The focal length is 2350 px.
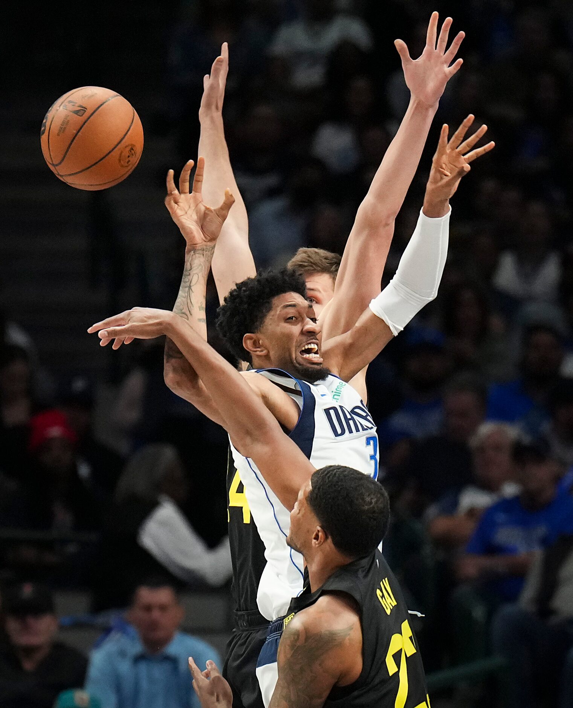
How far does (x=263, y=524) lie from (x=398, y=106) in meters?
13.4

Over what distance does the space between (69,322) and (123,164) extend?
12464mm

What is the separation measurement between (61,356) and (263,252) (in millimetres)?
2858

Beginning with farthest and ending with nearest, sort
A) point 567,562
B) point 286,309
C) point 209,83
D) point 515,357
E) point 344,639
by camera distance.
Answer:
1. point 515,357
2. point 567,562
3. point 209,83
4. point 286,309
5. point 344,639

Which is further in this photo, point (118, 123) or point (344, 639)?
point (118, 123)

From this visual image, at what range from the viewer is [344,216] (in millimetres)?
18984

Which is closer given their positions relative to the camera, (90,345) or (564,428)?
(564,428)

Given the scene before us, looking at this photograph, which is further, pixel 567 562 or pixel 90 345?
pixel 90 345

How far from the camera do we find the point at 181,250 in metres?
18.9

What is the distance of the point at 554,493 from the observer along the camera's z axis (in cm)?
1427

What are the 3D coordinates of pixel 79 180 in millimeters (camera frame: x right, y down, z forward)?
(-781, -654, 8836)

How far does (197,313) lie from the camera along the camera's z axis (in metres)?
7.68

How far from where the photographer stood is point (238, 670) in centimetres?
786

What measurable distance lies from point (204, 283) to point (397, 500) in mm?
7350

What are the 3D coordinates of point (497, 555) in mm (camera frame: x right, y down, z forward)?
(1259, 1203, 14016)

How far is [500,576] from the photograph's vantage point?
45.8 feet

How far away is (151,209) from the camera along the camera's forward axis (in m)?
22.4

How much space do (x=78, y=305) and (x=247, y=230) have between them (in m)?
11.4

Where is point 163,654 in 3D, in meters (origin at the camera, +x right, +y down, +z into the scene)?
(-0.68, 1.66, 12.95)

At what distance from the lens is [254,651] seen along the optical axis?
7.85 meters

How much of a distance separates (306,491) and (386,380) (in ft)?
32.4

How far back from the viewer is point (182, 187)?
805cm

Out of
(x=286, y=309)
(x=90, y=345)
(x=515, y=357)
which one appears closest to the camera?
(x=286, y=309)
